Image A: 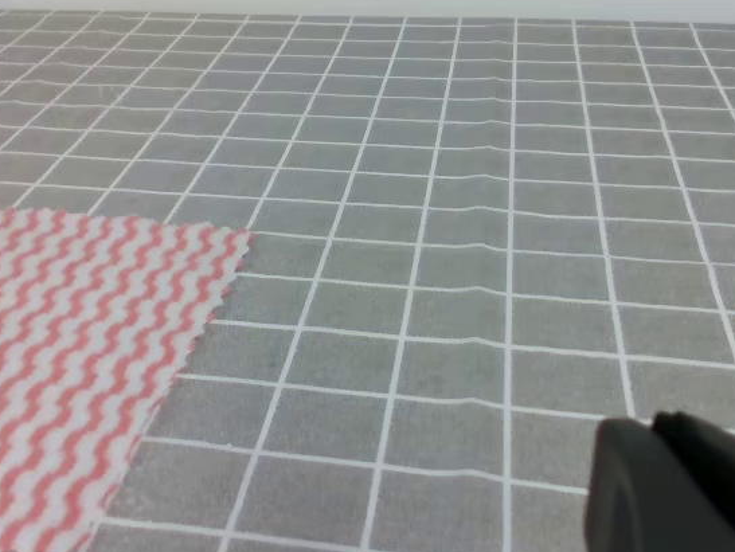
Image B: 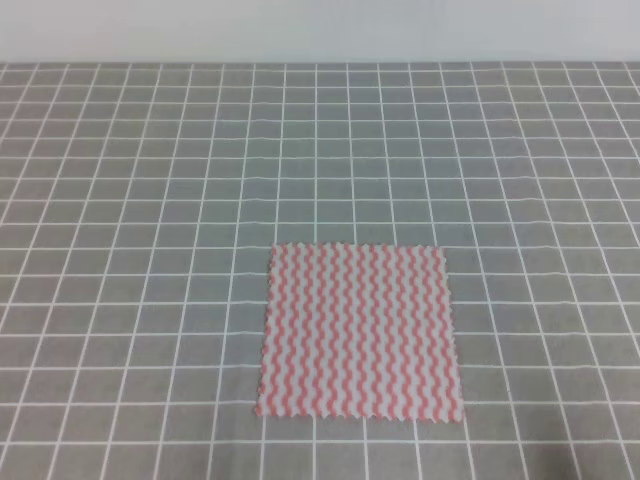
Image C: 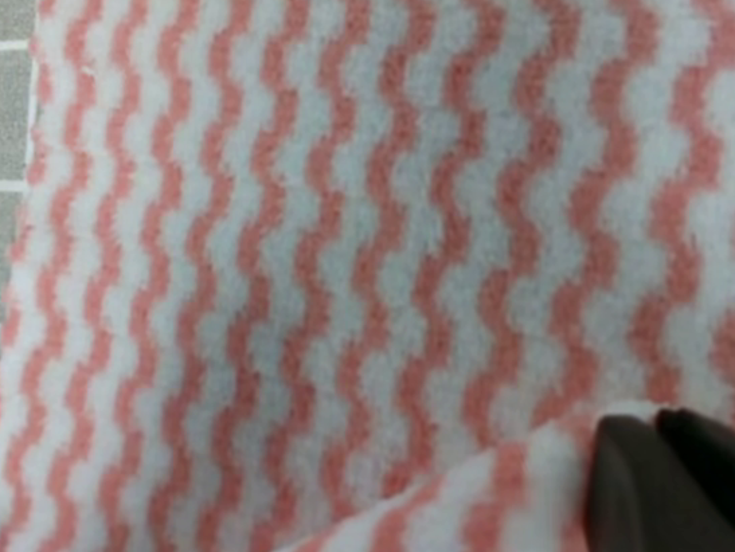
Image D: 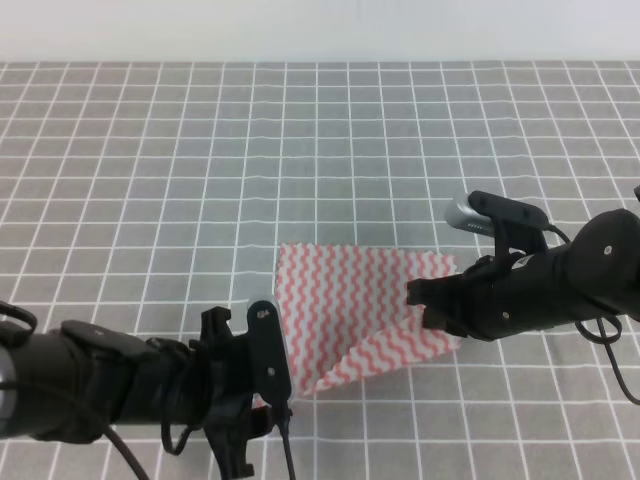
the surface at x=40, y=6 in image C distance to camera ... 21.5 cm.
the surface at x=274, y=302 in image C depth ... 18.5 cm.
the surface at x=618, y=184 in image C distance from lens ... 16.0 cm.
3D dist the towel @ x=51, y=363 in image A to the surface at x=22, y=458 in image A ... 5.5 cm.
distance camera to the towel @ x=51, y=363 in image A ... 34.7 cm.
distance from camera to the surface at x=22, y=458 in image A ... 30.2 cm.
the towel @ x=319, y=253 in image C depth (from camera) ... 18.1 cm.
